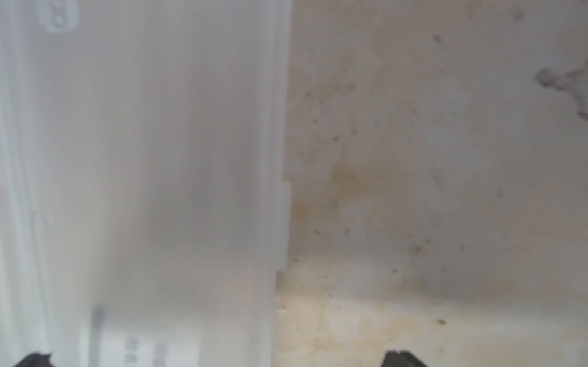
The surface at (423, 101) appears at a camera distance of 10.5 centimeters.
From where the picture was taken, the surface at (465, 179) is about 11.4 centimeters away.
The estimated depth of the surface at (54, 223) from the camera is 9.9 centimeters.
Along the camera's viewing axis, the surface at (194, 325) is 11.7 centimeters out.
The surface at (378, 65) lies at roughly 10.1 centimeters from the camera.
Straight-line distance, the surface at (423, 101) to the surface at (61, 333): 13.4 centimeters.
